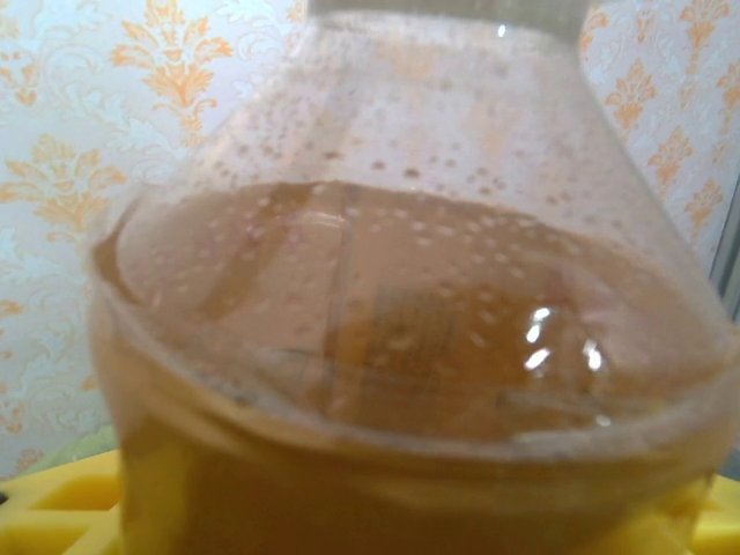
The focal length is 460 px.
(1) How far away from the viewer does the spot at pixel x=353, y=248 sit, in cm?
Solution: 18.1 cm
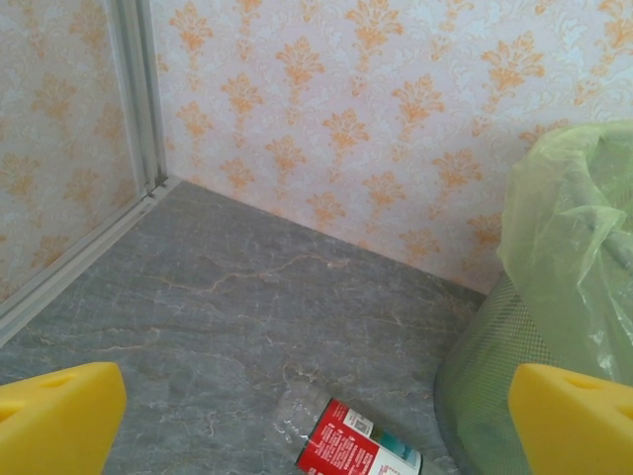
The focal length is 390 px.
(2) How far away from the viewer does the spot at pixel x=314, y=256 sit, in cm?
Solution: 54.1 cm
